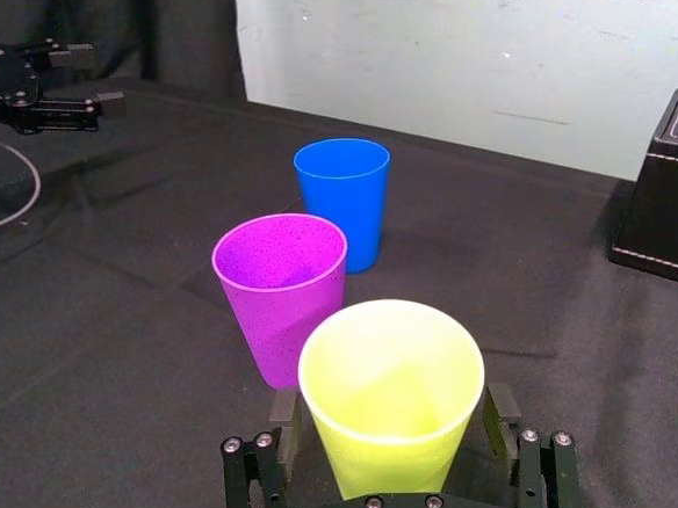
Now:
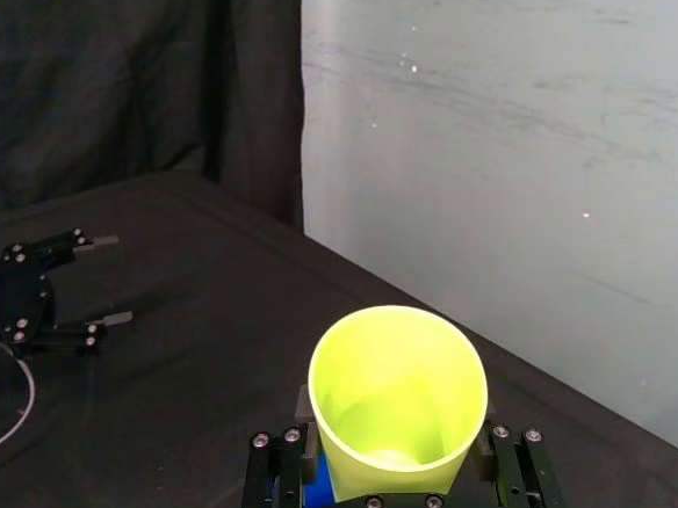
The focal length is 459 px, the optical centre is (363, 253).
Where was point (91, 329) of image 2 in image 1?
[88, 102]
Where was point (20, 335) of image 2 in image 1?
[22, 101]
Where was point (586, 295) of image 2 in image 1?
[515, 132]
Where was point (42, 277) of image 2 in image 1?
[27, 66]
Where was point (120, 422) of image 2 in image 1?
[121, 219]
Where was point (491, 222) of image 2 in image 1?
[425, 86]
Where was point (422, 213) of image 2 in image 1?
[361, 96]
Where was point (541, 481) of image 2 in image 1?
on the gripper
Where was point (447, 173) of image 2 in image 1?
[380, 48]
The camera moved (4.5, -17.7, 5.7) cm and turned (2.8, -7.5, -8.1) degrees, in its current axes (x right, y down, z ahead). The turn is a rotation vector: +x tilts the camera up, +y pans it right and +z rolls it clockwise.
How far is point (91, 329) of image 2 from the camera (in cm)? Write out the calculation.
Same point in image 1: (88, 102)
Lens distortion: small
With the camera's turn undone = (88, 102) rotated by (-2.8, 7.5, 8.1) degrees = (187, 105)
Parallax in y = 105 - 329 = -224 px
Pixels from centre = 105 - 253 = -148 px
Depth = (focal length × move down - pixels from centre × move ahead) / parallax = (459 × (-17.7) - (-148) × 5.7) / (-224) = (-8124.3 - (-843.6)) / (-224) = -7280.7 / (-224) = 32.5 cm
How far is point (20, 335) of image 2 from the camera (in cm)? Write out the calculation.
Same point in image 1: (22, 101)
Lens distortion: small
With the camera's turn undone = (22, 101) rotated by (-2.8, 7.5, 8.1) degrees = (132, 98)
Parallax in y = 98 - 335 = -237 px
Pixels from centre = 98 - 253 = -155 px
Depth = (focal length × move down - pixels from centre × move ahead) / parallax = (459 × (-17.7) - (-155) × 5.7) / (-237) = (-8124.3 - (-883.5)) / (-237) = -7240.8 / (-237) = 30.6 cm
